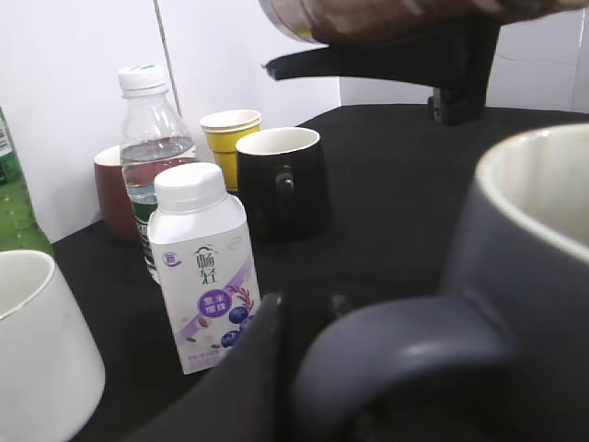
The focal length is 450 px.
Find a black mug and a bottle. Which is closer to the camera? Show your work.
Black mug: pixel (281, 161), depth ≈ 38.6 cm
Bottle: pixel (199, 234), depth ≈ 24.8 cm
Comparison: 24.8 < 38.6
Closer: bottle
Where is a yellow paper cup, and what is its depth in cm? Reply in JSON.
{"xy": [224, 128], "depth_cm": 50.0}
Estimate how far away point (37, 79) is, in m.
0.434
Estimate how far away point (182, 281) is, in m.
0.252
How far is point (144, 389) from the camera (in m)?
0.267
